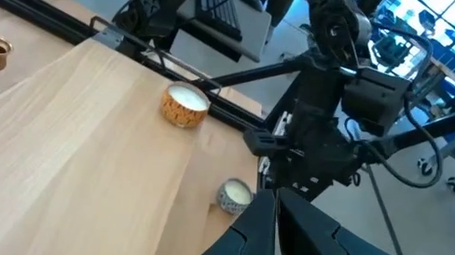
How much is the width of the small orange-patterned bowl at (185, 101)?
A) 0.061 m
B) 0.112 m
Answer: A
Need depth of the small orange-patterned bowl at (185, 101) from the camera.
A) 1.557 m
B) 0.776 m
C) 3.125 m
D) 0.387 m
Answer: D
